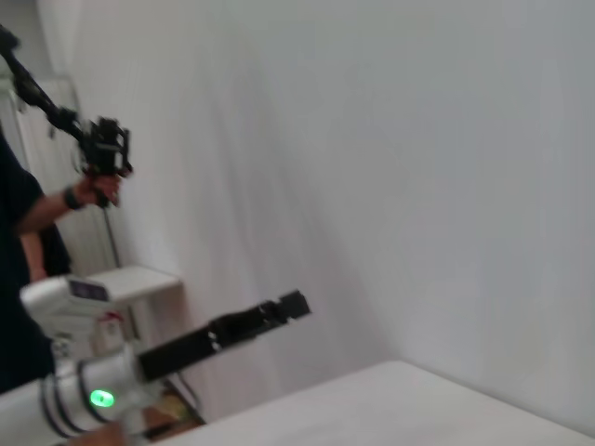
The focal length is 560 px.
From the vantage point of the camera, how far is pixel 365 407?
2.513 ft

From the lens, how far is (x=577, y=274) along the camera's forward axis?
576 millimetres

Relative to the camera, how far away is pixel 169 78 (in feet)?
4.963

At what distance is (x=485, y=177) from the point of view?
2.135ft

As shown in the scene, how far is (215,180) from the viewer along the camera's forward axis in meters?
1.389

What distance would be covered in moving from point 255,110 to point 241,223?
29.8cm

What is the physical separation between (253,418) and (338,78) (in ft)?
1.681

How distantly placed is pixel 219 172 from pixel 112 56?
88.0cm

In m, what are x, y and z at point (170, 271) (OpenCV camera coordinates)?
(-0.454, 0.162, 1.926)

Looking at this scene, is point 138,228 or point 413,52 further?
point 138,228

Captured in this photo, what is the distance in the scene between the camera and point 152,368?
58.5 centimetres

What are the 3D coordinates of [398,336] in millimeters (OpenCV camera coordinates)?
(145, 173, 867)

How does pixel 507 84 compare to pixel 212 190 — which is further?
pixel 212 190

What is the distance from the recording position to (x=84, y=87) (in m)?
2.453

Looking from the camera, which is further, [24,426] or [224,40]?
[224,40]

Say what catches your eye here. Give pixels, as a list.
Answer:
- person (27, 229)

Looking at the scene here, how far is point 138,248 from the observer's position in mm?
2279

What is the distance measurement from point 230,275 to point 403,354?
67.4cm
